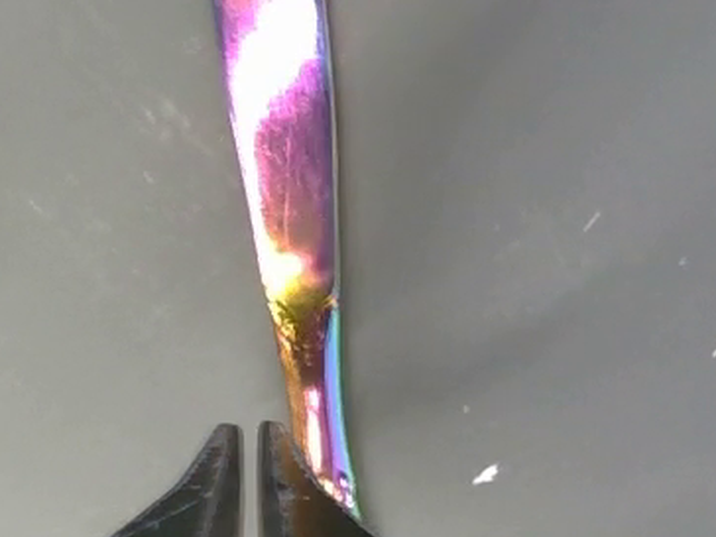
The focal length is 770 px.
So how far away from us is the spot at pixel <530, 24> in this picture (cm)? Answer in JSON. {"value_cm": 13.6}
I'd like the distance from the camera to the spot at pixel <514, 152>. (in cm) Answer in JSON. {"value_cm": 14.4}
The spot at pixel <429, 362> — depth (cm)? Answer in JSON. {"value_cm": 15.9}
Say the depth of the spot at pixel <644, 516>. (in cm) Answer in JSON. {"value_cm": 16.9}
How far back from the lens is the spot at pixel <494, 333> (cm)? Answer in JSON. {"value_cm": 15.6}
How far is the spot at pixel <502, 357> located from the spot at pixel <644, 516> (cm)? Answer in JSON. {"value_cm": 5.0}
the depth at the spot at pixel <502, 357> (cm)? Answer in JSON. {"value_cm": 15.8}
